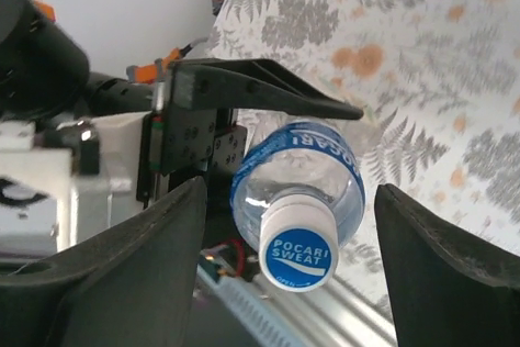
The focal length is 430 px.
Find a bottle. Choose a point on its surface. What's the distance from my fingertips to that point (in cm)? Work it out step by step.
Where the fingertips would meet: pixel (290, 190), depth ≈ 14.9 cm
Bottle: pixel (298, 197), depth ≈ 17.5 cm
Ahead = object depth - fingertip depth = 17.5 - 14.9 = 2.6 cm
Right of the fingertips ≈ 0.3 cm
Down from the fingertips ≈ 0.6 cm
Straight-line distance = sqrt(ahead^2 + right^2 + down^2) = sqrt(2.6^2 + 0.3^2 + 0.6^2) = 2.7 cm
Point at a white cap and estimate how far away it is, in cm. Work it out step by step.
Location: (298, 246)
Edges: (298, 194), (298, 291)
Apparent span = 291 - 194 = 97 px
Physical span ≈ 3.7 cm
Distance from the camera = focal length * physical span / apparent span = 430 * 3.7 / 97 = 16.4 cm
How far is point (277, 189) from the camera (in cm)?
18.7
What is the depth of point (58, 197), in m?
0.175
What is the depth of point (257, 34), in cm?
71.8
